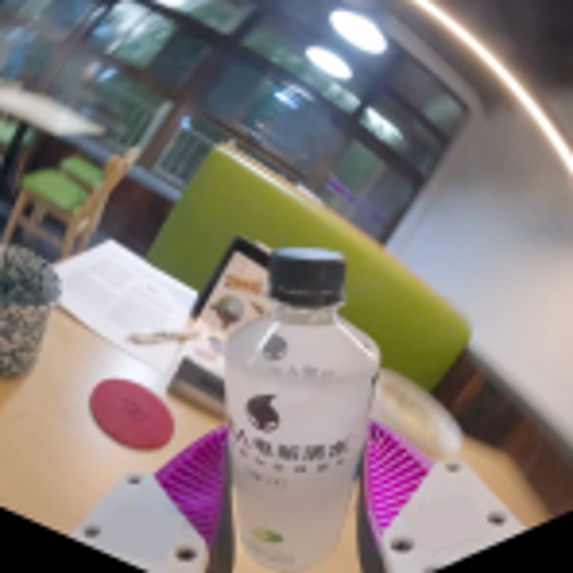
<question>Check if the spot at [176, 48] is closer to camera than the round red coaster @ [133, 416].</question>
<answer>no</answer>
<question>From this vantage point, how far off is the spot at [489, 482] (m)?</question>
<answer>0.641 meters</answer>
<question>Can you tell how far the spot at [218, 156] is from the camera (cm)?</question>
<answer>109.1 centimeters</answer>
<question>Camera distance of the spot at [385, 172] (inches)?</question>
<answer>119.9 inches</answer>
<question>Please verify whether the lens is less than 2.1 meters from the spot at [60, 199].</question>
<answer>yes</answer>
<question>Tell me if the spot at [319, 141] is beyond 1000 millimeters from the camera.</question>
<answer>yes</answer>
